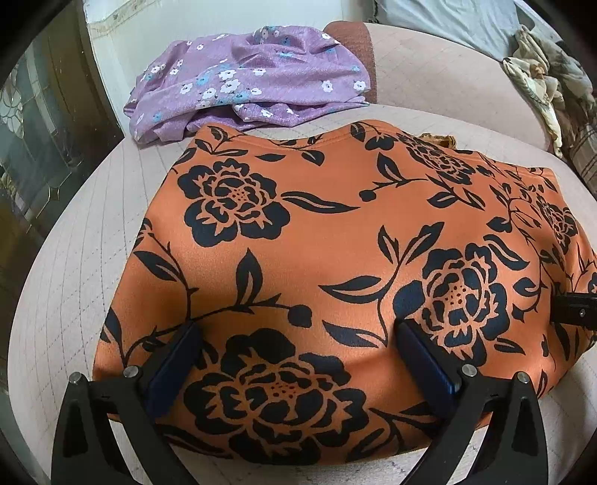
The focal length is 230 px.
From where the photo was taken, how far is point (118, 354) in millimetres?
79

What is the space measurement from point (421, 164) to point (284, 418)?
18.3cm

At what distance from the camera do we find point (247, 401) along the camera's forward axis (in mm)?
83

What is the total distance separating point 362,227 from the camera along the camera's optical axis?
12.9 cm

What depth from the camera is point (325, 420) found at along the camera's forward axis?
0.252ft

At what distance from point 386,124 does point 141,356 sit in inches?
9.86

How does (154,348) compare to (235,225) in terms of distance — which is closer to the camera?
(154,348)

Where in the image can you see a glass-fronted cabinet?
(37, 131)

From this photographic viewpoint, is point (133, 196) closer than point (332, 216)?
No

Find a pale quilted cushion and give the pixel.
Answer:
(75,261)

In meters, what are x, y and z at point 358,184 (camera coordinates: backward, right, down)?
(-0.150, 0.042, -0.050)

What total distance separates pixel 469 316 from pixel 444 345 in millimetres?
21

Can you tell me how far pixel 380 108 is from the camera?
1.121 ft

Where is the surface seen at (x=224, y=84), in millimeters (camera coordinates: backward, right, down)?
(-243, -104, -243)

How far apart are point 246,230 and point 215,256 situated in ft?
0.081

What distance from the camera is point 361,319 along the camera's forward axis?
0.332 ft

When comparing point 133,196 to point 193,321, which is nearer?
point 193,321

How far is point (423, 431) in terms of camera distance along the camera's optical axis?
0.210ft

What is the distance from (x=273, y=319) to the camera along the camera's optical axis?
10.4cm
